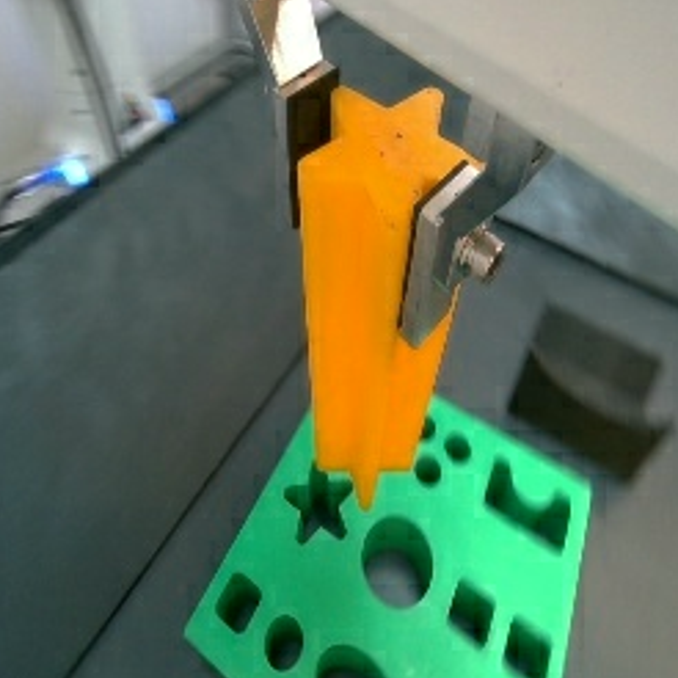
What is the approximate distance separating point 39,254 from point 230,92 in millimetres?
226

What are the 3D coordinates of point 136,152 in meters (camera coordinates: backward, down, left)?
(-0.401, -0.131, 0.190)

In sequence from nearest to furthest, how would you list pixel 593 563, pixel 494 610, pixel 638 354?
pixel 494 610
pixel 593 563
pixel 638 354

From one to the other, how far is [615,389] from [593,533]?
13.0 cm

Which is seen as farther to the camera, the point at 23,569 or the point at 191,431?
the point at 191,431

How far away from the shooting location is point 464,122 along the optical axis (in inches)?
24.31

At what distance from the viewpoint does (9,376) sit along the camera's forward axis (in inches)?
12.29

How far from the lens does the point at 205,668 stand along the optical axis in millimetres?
326

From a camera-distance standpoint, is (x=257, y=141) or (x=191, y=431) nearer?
(x=191, y=431)

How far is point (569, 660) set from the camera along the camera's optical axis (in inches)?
12.95

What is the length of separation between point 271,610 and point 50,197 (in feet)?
1.590

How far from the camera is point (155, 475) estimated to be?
14.66 inches

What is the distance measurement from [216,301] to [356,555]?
223 mm

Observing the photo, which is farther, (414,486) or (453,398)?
(453,398)

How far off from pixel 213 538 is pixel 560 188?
52.7 centimetres

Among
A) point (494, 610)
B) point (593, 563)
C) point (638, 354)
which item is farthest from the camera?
point (638, 354)

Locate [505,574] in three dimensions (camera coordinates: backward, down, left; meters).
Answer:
(-0.314, 0.129, -0.122)

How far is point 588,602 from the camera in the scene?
350mm

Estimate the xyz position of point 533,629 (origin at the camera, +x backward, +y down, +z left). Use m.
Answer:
(-0.296, 0.151, -0.134)

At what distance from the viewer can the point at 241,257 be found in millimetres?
442

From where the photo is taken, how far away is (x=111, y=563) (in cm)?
34.5

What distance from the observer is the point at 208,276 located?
0.418 meters

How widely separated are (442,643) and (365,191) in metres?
0.261
